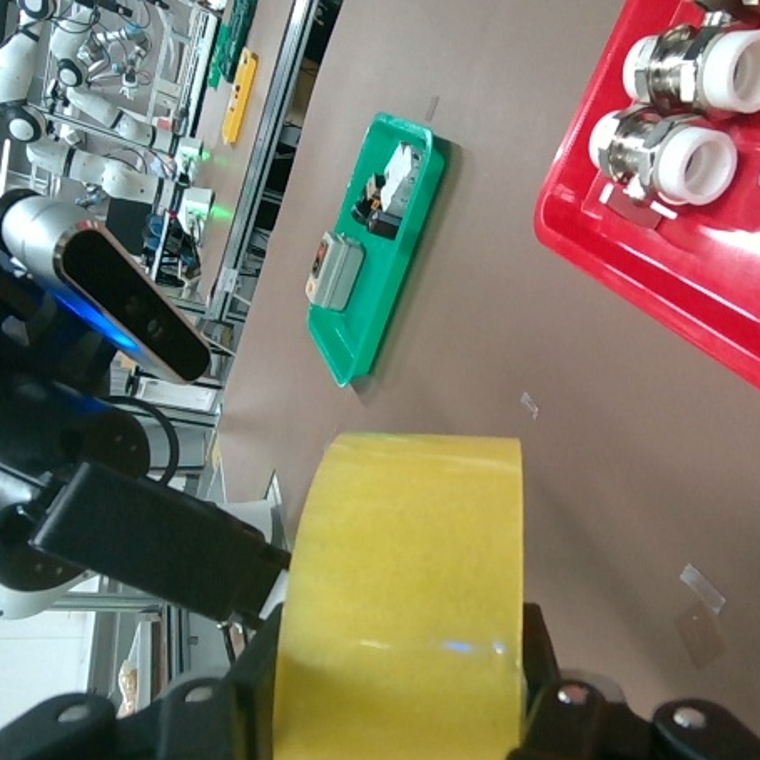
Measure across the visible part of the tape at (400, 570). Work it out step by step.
True size ≈ 5.1 cm
Edge pixels: (281, 618), (521, 618)
Size in pixels = 521 - 281 = 240 px
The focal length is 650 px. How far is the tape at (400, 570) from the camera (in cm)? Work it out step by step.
Distance = focal length * true size / size in pixels = 650 * 5.1 / 240 = 13.8 cm
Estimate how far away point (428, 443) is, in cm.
17.4
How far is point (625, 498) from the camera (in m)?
0.418
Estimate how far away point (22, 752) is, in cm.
9.9
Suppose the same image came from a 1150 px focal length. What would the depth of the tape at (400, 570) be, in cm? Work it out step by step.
Distance = focal length * true size / size in pixels = 1150 * 5.1 / 240 = 24.4 cm
